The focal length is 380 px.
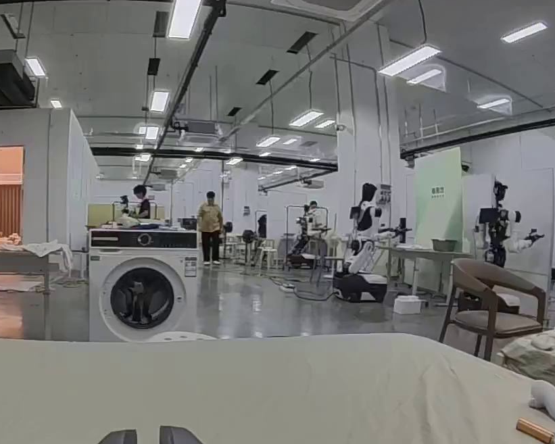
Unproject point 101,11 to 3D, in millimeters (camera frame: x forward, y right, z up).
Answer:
(6417, -3155, 4333)

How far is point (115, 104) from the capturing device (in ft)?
27.813

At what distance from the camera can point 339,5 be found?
3.804 metres

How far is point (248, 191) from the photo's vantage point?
8.398 metres

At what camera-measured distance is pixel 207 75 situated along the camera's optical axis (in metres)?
9.198

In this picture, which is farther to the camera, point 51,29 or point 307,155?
point 307,155

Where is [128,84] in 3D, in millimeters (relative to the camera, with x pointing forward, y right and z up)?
(8457, -3396, 3433)

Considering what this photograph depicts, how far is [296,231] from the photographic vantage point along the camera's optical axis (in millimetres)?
8754

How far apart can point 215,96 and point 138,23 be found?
283.2 centimetres

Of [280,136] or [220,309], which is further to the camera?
[280,136]

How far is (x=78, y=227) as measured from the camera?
22.032 ft

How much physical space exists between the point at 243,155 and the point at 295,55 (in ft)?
10.054

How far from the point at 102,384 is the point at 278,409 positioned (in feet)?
1.010

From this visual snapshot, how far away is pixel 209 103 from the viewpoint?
9132 millimetres

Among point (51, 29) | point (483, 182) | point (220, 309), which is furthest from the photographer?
point (51, 29)

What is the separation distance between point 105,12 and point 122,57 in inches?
60.30

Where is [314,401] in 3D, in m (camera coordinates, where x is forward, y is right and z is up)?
(0.602, 0.076, -0.293)

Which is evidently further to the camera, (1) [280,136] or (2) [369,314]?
(1) [280,136]

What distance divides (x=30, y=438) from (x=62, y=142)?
22.648 ft

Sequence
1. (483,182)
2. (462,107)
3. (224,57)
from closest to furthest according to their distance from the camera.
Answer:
(483,182), (224,57), (462,107)

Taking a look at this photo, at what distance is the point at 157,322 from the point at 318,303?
3.066 metres

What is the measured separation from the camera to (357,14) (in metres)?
3.972

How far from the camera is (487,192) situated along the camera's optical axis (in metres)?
5.009
